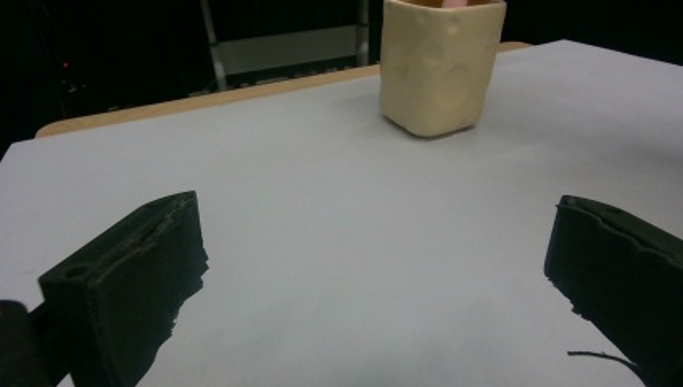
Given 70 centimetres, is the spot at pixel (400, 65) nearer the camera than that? yes
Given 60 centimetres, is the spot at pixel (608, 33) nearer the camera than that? no
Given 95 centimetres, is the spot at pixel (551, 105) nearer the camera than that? yes
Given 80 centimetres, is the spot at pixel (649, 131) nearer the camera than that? yes
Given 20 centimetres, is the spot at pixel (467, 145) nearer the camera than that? no
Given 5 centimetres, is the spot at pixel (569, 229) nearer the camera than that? no
